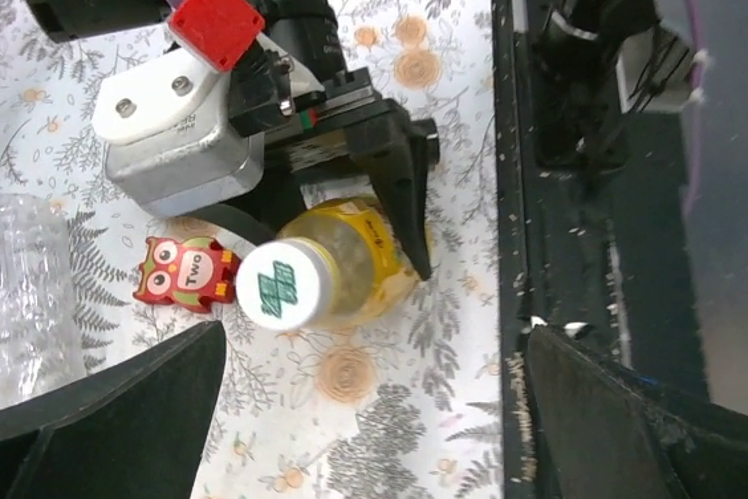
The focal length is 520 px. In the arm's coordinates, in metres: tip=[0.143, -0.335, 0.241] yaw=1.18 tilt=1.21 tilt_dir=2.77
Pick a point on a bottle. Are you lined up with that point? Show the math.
Bottle: at (334, 270)
Where the gripper would land, going straight down: (398, 405)
Gap right in the image ≈ -0.017 m
Gap up in the image ≈ 0.028 m
Image right, in the arm's axes = (cos(yaw), sin(yaw)) = (cos(1.18), sin(1.18)) = (0.381, 0.925)
Image up, in the arm's axes = (-sin(yaw), cos(yaw)) = (-0.925, 0.381)
Move = gap right × image right + gap up × image up = -0.017 × (0.381, 0.925) + 0.028 × (-0.925, 0.381) = (-0.032, -0.005) m
Goal = tip + move = (0.143, -0.335) + (-0.032, -0.005) = (0.111, -0.340) m
Distance to move = √((-0.032)² + (-0.005)²) = 0.032 m
Lined up (within 0.02 m)? 0.032 ≥ 0.02, so no
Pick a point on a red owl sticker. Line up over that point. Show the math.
Red owl sticker: at (190, 275)
Where the gripper would land, going straight down: (398, 405)
Gap right in the image ≈ -0.150 m
Gap up in the image ≈ 0.089 m
Image right, in the arm's axes = (cos(yaw), sin(yaw)) = (cos(1.18), sin(1.18)) = (0.381, 0.925)
Image up, in the arm's axes = (-sin(yaw), cos(yaw)) = (-0.925, 0.381)
Move = gap right × image right + gap up × image up = -0.150 × (0.381, 0.925) + 0.089 × (-0.925, 0.381) = (-0.139, -0.105) m
Goal = tip + move = (0.143, -0.335) + (-0.139, -0.105) = (0.004, -0.440) m
Distance to move = √((-0.139)² + (-0.105)²) = 0.174 m
Lined up to begin with (within 0.02 m)? 0.174 ≥ 0.02, so no
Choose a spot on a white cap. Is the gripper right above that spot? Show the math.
White cap: at (288, 276)
Where the gripper would land, going straight down: (398, 405)
Gap right in the image ≈ -0.030 m
Gap up in the image ≈ 0.022 m
Image right, in the arm's axes = (cos(yaw), sin(yaw)) = (cos(1.18), sin(1.18)) = (0.381, 0.925)
Image up, in the arm's axes = (-sin(yaw), cos(yaw)) = (-0.925, 0.381)
Move = gap right × image right + gap up × image up = -0.030 × (0.381, 0.925) + 0.022 × (-0.925, 0.381) = (-0.032, -0.019) m
Goal = tip + move = (0.143, -0.335) + (-0.032, -0.019) = (0.111, -0.354) m
Distance to move = √((-0.032)² + (-0.019)²) = 0.037 m
Lined up (within 0.02 m)? 0.037 ≥ 0.02, so no
